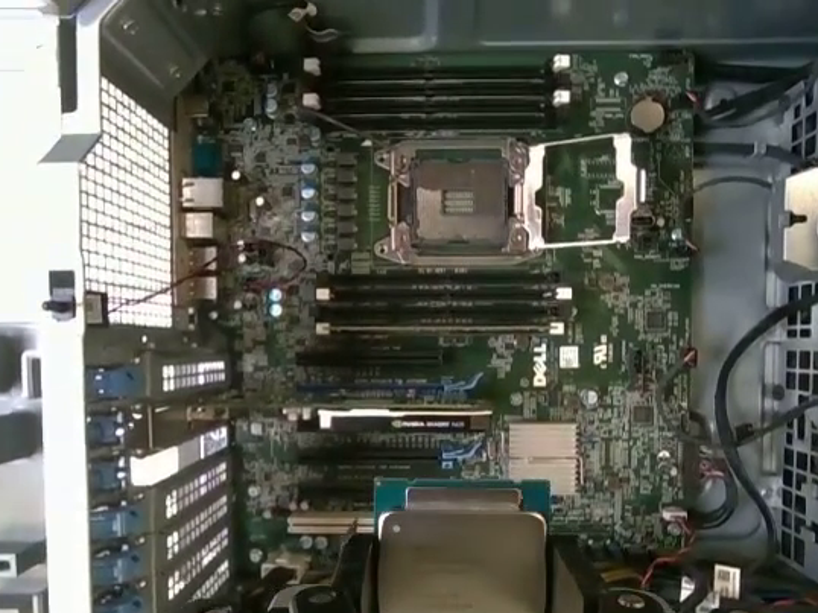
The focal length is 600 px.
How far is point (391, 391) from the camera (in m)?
0.373
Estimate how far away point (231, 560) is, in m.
0.377
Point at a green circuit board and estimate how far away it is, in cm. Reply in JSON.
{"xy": [385, 209], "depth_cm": 36.9}
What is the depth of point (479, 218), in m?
0.366
